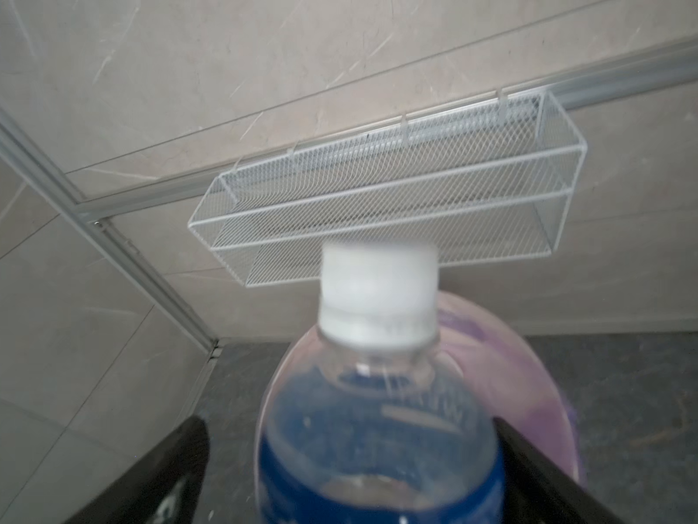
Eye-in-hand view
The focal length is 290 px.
Which of the spot at pixel (97, 283) and the spot at pixel (28, 337) is at the front, depth-wise? Answer: the spot at pixel (28, 337)
How far off is the spot at pixel (155, 115) from whoever took this picture? Report lengths in meters. Answer: approximately 0.428m
Camera distance of the spot at pixel (493, 85)? Report lengths in meters. Answer: approximately 0.339m
The spot at pixel (377, 38) or the spot at pixel (237, 399): which one is nearer the camera? Answer: the spot at pixel (377, 38)
